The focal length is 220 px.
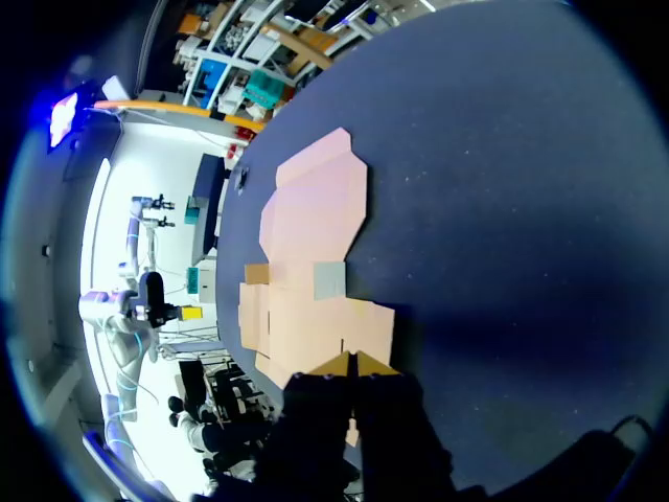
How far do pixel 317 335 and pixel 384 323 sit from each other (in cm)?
10.9

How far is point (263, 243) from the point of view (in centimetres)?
39.4

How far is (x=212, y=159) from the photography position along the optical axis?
3.772 ft

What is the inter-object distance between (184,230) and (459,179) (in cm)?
330.2

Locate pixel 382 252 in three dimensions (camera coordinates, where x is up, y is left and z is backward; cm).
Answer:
(1.5, -3.0, -20.4)

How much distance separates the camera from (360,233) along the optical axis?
0.225m

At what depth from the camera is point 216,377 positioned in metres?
1.863

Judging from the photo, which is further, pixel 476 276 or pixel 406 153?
pixel 406 153

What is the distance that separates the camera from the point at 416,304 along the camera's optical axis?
0.574 ft

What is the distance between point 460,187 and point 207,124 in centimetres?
382.0

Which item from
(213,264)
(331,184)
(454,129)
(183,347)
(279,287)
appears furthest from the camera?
(213,264)

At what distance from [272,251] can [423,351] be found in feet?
0.973

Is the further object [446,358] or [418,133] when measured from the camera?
[418,133]

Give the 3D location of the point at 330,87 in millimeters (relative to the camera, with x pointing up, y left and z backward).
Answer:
(325, 34, -291)

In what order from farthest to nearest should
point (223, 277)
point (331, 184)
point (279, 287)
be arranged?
point (223, 277) → point (279, 287) → point (331, 184)

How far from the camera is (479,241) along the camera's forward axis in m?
0.140

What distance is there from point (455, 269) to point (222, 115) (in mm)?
1085

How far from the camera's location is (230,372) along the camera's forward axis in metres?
2.004

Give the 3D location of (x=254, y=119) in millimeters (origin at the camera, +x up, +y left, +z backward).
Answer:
(2315, 1483, -2581)

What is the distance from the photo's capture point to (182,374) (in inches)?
52.51

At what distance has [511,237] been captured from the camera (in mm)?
122

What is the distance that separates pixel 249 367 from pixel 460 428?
484 millimetres

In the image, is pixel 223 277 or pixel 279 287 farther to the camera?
pixel 223 277
